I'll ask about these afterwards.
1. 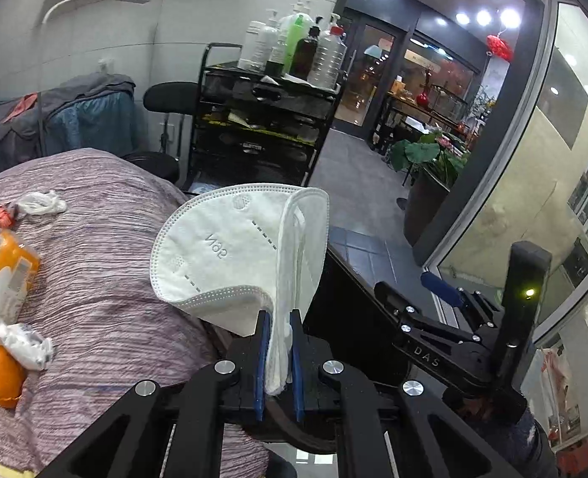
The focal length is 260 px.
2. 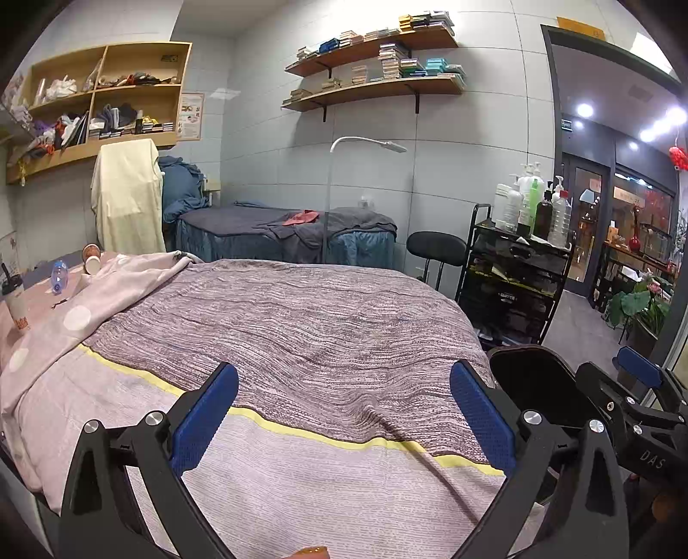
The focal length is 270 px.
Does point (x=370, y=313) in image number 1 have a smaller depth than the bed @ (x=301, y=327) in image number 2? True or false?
True.

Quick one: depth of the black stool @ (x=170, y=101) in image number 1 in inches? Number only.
31

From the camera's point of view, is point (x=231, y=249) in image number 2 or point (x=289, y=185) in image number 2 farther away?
point (x=289, y=185) in image number 2

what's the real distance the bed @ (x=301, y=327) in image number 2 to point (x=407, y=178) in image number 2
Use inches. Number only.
47

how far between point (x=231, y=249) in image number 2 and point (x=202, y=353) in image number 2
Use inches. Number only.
41

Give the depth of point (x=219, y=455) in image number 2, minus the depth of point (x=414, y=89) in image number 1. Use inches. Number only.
-124

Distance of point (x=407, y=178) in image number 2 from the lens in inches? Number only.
52

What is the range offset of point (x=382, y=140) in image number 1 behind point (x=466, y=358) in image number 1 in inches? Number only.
138

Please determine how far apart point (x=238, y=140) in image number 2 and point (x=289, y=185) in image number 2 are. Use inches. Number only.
41

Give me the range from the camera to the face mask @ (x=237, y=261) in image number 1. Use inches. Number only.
5

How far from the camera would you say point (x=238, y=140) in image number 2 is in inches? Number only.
88

